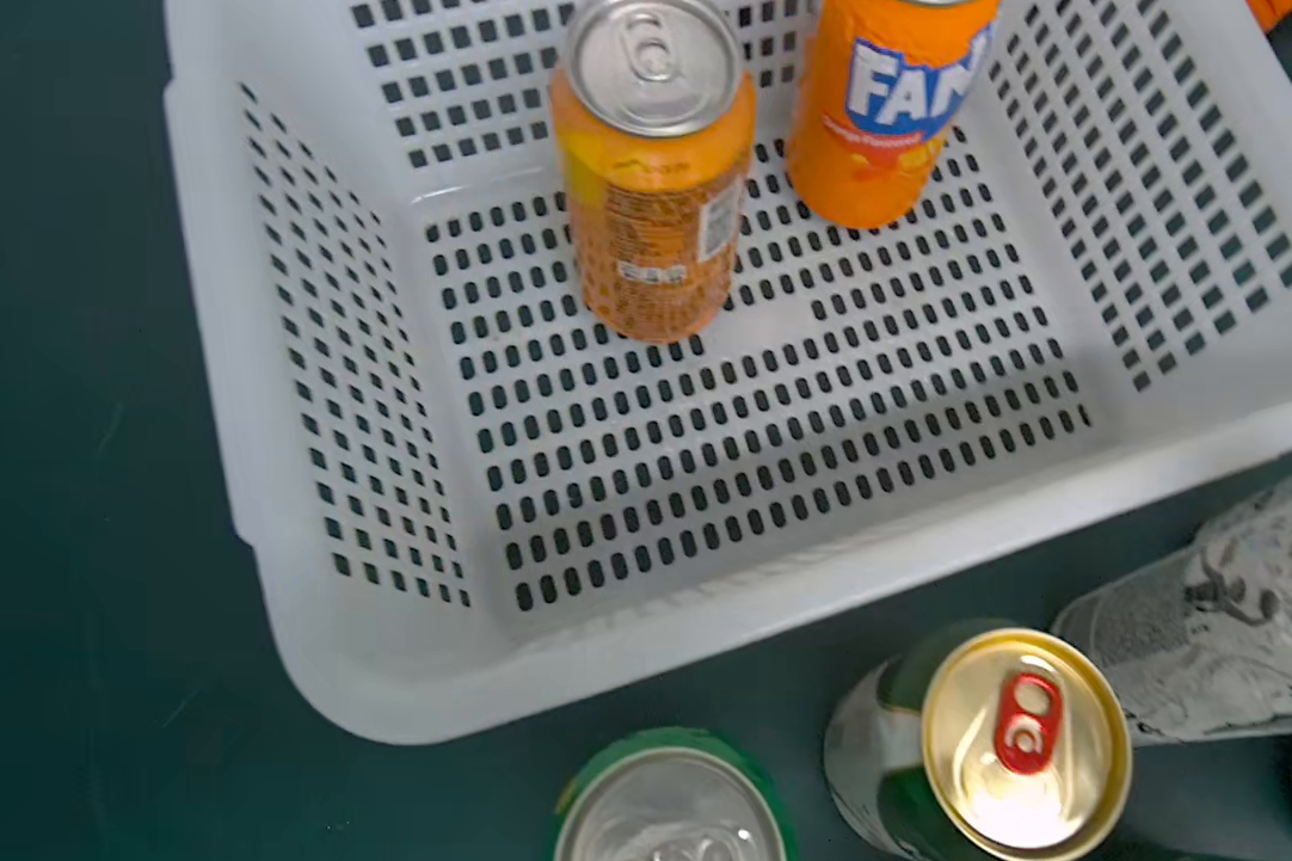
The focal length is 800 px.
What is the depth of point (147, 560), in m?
0.308
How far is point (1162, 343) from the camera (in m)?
0.328
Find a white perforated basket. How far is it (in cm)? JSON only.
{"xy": [539, 508], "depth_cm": 31.9}
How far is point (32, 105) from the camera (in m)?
0.356
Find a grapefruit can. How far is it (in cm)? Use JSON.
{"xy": [651, 84], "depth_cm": 24.0}
